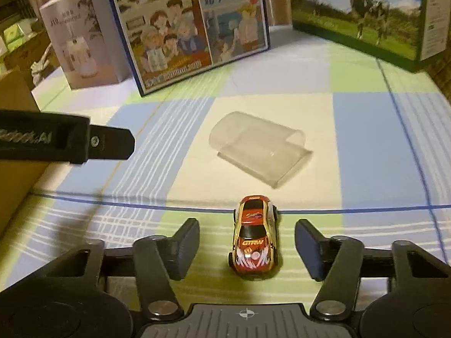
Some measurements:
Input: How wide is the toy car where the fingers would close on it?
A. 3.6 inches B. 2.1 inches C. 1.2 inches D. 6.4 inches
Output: C.
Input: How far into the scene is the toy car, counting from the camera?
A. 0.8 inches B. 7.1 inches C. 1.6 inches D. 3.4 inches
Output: B.
